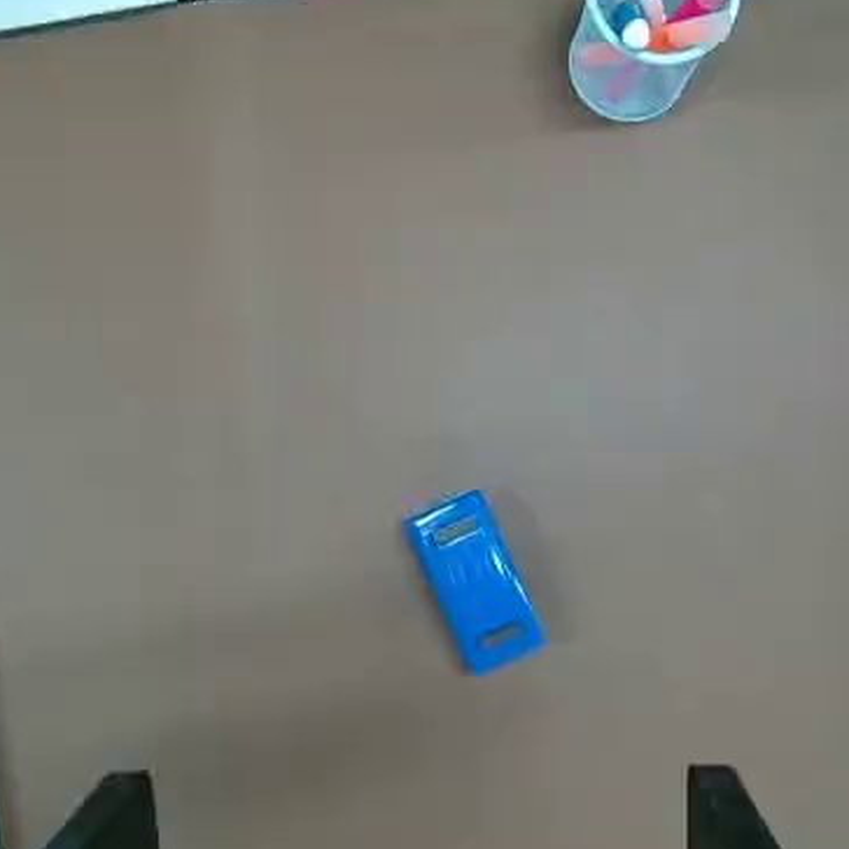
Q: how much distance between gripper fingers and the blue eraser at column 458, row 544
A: roughly 40.8 centimetres
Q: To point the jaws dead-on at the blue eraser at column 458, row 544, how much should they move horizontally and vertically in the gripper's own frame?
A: 0.6 centimetres left / 4.7 centimetres down
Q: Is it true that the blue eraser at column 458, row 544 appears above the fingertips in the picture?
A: yes
